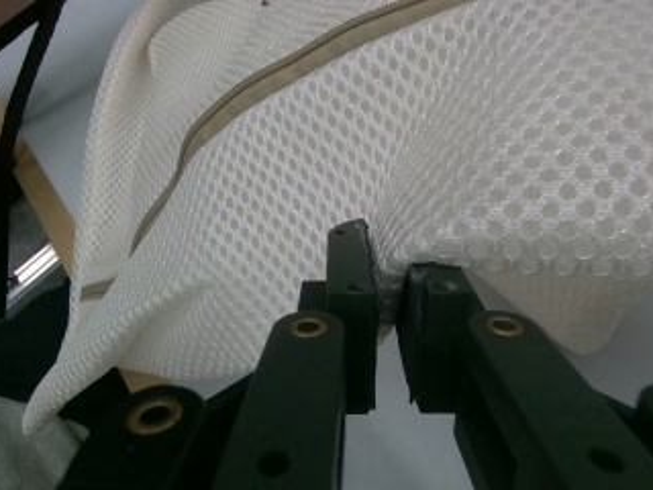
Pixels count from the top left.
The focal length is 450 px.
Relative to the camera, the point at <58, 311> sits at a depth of 0.322 meters.
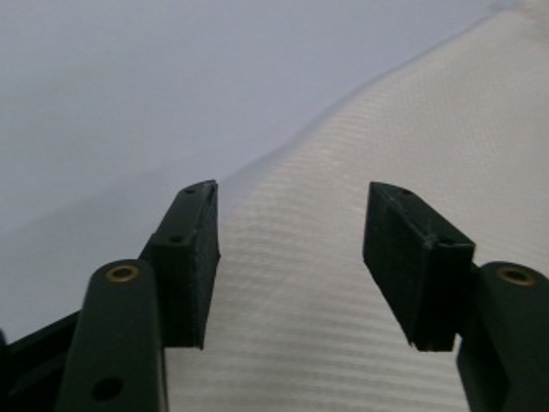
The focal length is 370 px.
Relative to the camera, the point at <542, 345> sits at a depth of 0.057 meters.
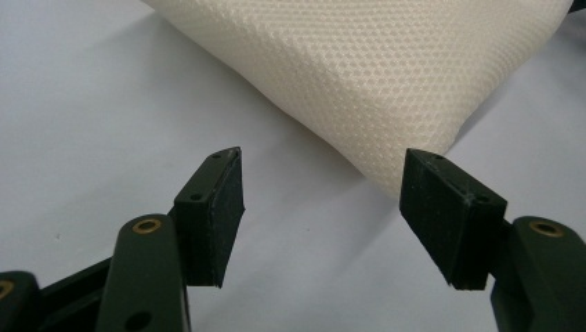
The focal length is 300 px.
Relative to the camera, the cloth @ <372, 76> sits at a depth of 0.154 meters.
